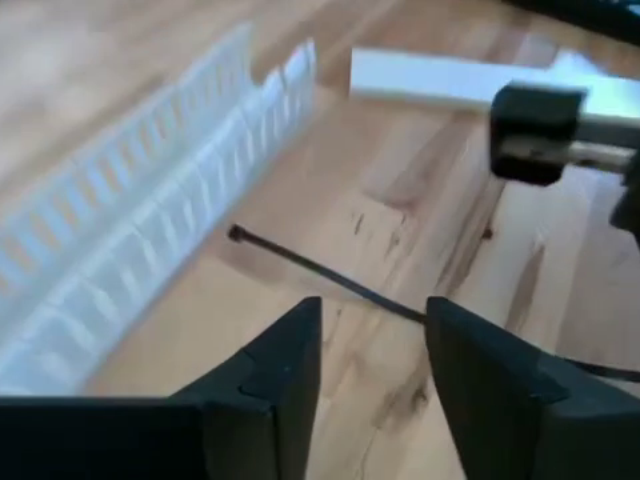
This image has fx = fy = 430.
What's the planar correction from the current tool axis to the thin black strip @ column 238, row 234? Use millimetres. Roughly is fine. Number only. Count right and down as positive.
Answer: [-59, 21]
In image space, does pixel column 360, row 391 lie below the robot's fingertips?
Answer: yes
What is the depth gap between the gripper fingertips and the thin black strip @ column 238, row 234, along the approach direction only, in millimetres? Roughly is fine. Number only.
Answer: 131
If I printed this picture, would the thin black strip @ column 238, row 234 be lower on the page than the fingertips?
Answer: no
